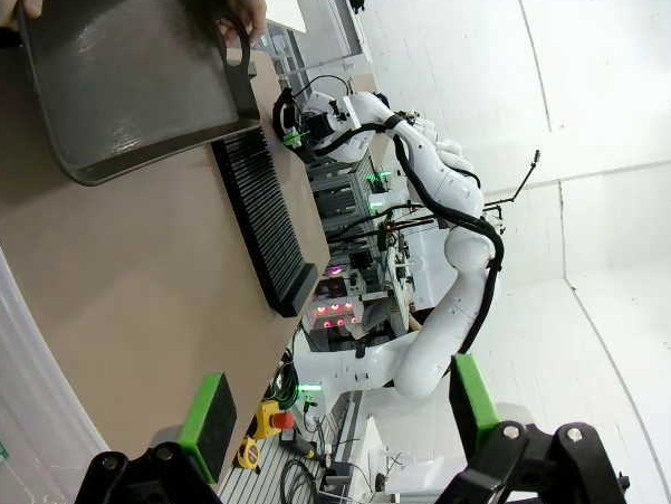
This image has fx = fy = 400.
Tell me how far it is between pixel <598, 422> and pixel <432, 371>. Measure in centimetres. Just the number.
304
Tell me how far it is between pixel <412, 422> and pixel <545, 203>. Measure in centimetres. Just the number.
287
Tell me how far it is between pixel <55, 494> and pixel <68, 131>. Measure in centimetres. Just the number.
32
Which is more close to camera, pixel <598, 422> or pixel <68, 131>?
pixel <68, 131>
